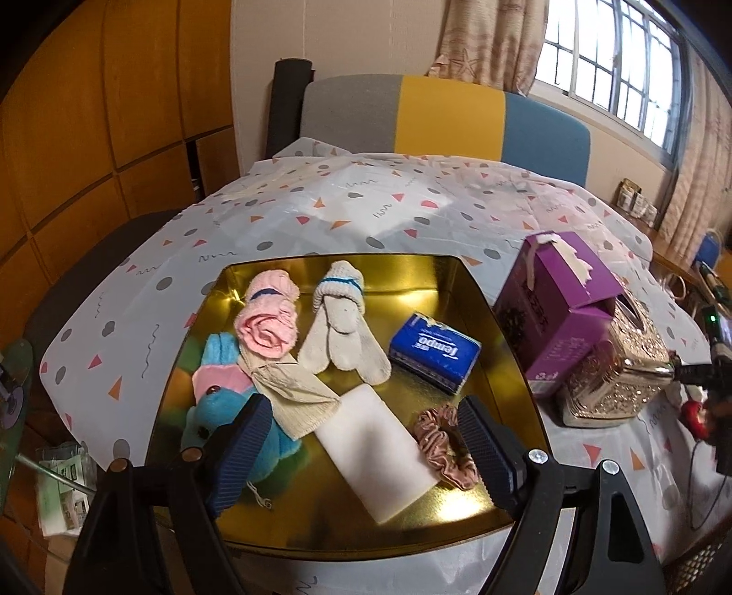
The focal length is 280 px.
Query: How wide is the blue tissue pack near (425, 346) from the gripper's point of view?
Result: Approx. 7.3cm
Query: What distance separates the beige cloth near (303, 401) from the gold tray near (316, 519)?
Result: Approx. 8.9cm
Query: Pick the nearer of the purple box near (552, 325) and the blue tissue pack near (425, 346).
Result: The purple box
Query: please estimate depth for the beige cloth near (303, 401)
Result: Approx. 17.9cm
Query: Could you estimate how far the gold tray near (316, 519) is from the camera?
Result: Approx. 16.1cm
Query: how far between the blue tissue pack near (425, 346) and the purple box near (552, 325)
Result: Approx. 10.9cm
